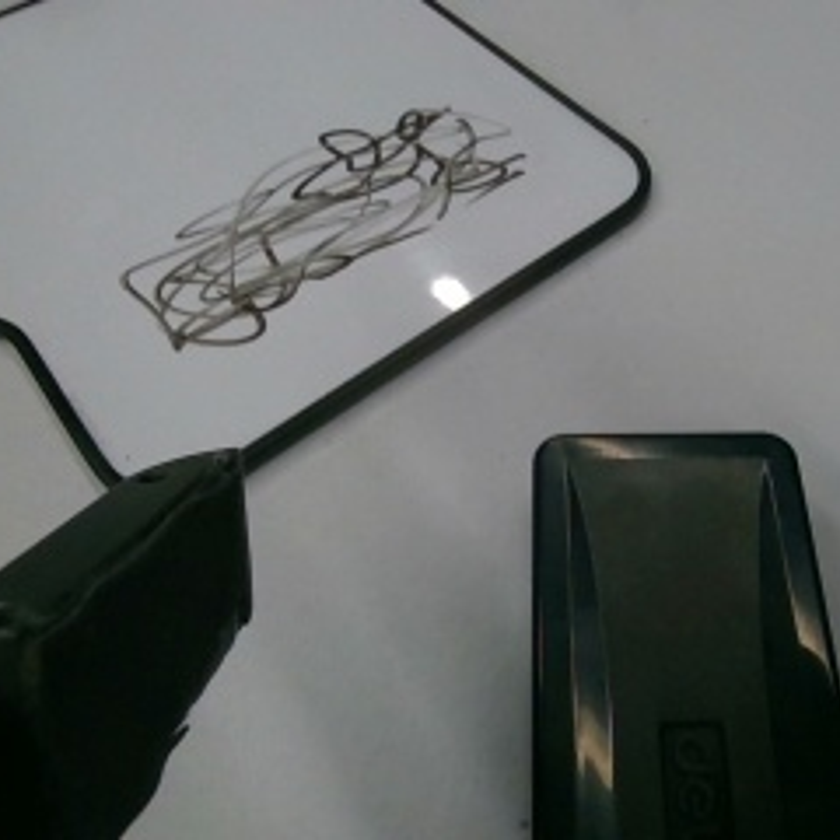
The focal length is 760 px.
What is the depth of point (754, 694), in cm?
12.0
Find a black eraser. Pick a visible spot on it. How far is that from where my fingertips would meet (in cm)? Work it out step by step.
Where the fingertips would meet: pixel (583, 464), depth ≈ 11.2 cm
Black eraser: pixel (684, 645), depth ≈ 12.4 cm
Forward = object depth − fingertip depth = 12.4 − 11.2 = 1.2 cm
Right of the fingertips ≈ 1.7 cm
Down from the fingertips ≈ 3.0 cm
Distance = √(forward² + right² + down²) = √(1.2² + 1.7² + 3.0²) = 3.7 cm
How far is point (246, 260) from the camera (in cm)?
19.7
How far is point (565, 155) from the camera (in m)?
0.215
